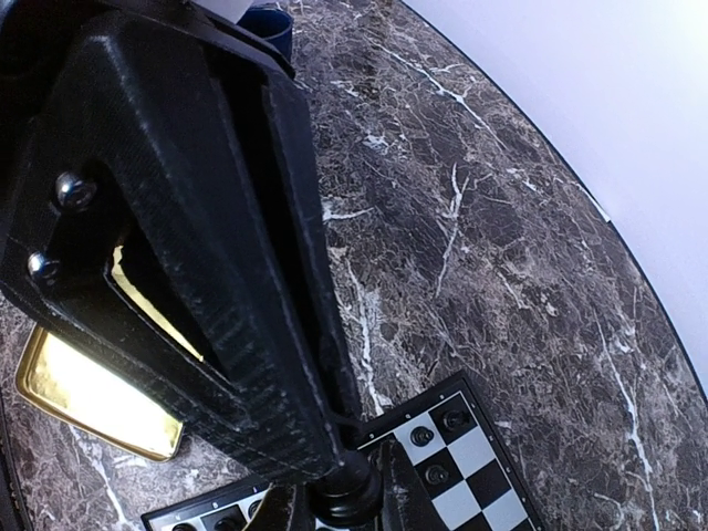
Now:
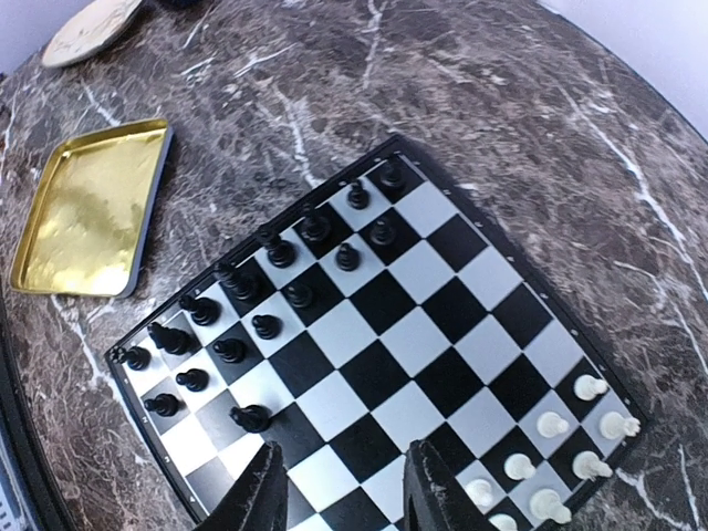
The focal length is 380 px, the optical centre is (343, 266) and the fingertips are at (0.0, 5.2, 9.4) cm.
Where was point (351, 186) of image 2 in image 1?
[415, 421]
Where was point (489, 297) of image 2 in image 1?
[501, 528]
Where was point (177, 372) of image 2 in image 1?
out of view
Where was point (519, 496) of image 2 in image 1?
out of view
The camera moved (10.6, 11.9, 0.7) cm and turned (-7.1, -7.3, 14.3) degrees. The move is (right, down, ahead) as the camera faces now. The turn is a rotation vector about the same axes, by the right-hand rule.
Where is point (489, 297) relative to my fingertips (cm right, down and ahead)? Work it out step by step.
Same point in image 1: (501, 528)
Lens distortion: too large to triangulate
Depth ≈ 22.6 cm
Right of the camera ≈ 9.1 cm
Down from the camera ≈ 1.9 cm
Offset = (right, down, depth) - fingertips = (9.1, 1.9, 22.6) - (0.0, 5.2, 9.4) = (9.1, -3.3, 13.2) cm
Between the fingers? no
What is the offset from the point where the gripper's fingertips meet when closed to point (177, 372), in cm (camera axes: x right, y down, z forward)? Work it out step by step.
Same point in image 1: out of view, so can't triangulate
Depth ≈ 23.0 cm
Right of the camera ≈ -11.1 cm
Down from the camera ≈ 7.1 cm
Offset = (right, down, depth) - fingertips = (-11.1, 7.1, 23.0) - (0.0, 5.2, 9.4) = (-11.1, 1.9, 13.6) cm
Between the fingers? no
